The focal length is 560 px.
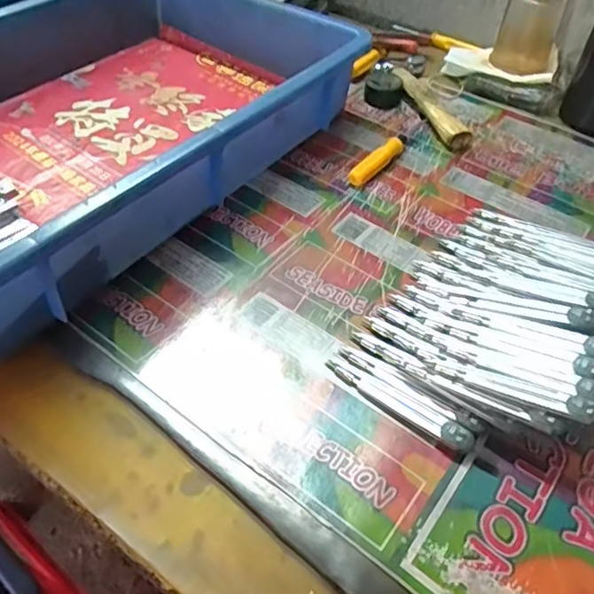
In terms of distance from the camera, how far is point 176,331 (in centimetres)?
36.8

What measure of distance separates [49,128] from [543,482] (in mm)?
485

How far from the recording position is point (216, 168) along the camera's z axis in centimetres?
41.2

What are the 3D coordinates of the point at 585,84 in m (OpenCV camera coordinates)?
(0.276, -0.203, 0.535)

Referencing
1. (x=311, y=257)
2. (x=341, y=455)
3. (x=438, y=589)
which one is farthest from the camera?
(x=311, y=257)

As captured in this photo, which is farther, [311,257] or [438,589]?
[311,257]

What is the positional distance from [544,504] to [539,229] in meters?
0.212

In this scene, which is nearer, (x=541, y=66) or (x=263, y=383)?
(x=263, y=383)

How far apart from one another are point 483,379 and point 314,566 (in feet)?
0.460

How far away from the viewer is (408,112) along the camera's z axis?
22.28 inches

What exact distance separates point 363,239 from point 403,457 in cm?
18.2

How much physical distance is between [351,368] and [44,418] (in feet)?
0.607

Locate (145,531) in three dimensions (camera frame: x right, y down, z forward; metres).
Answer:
(-0.077, 0.119, 0.285)

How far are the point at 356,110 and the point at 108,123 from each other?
23.9 centimetres

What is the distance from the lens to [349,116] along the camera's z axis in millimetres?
554

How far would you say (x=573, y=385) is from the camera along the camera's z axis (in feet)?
1.023

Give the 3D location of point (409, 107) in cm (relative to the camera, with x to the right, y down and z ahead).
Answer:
(11.4, -19.3, 57.0)

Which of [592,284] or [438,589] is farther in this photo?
[592,284]

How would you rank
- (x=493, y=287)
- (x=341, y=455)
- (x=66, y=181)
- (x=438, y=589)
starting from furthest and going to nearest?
1. (x=66, y=181)
2. (x=493, y=287)
3. (x=341, y=455)
4. (x=438, y=589)

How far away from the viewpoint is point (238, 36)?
601 mm

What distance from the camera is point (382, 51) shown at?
0.637m

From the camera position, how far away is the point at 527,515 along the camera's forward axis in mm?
296

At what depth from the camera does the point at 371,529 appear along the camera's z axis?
0.284 metres
